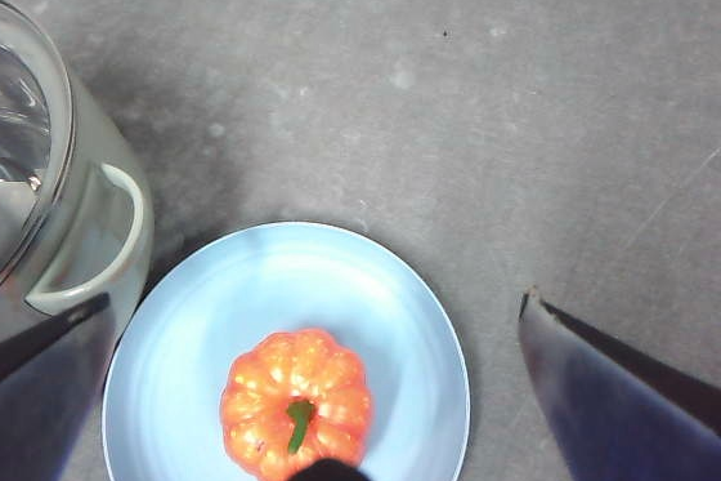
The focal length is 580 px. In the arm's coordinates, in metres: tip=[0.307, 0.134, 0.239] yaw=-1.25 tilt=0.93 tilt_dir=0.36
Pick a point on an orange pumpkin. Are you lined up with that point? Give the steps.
Orange pumpkin: at (296, 404)
Spot straight below the gripper: (329, 438)
Gap right in the image ≈ -0.016 m
Gap up in the image ≈ 0.015 m
Image right, in the arm's axes = (cos(yaw), sin(yaw)) = (cos(-1.25), sin(-1.25)) = (0.315, -0.949)
Image up, in the arm's axes = (-sin(yaw), cos(yaw)) = (0.949, 0.315)
Move = gap right × image right + gap up × image up = -0.016 × (0.315, -0.949) + 0.015 × (0.949, 0.315) = (0.009, 0.020) m
New position = tip + move = (0.307, 0.134) + (0.009, 0.020) = (0.316, 0.154) m
Distance to move = √(0.009² + 0.020²) = 0.022 m
Lined up (within 0.02 m)? 0.022 ≥ 0.02, so no
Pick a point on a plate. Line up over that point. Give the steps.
Plate: at (285, 276)
Spot straight below the gripper: (329, 438)
Gap right in the image ≈ -0.029 m
Gap up in the image ≈ 0.102 m
Image right, in the arm's axes = (cos(yaw), sin(yaw)) = (cos(-1.25), sin(-1.25)) = (0.315, -0.949)
Image up, in the arm's axes = (-sin(yaw), cos(yaw)) = (0.949, 0.315)
Move = gap right × image right + gap up × image up = -0.029 × (0.315, -0.949) + 0.102 × (0.949, 0.315) = (0.088, 0.060) m
New position = tip + move = (0.307, 0.134) + (0.088, 0.060) = (0.395, 0.194) m
Distance to move = √(0.088² + 0.060²) = 0.107 m
Lined up before the move (within 0.02 m)? 0.107 ≥ 0.02, so no
